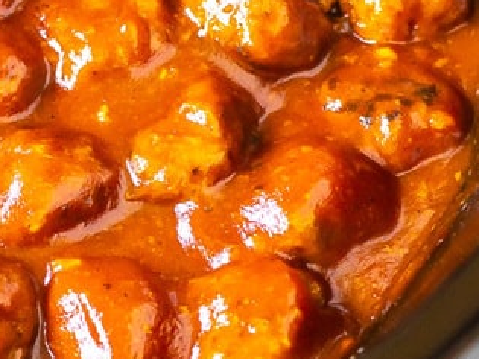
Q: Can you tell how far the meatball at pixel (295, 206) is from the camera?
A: about 47.6 cm
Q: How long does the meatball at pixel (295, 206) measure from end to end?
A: about 4.0 cm
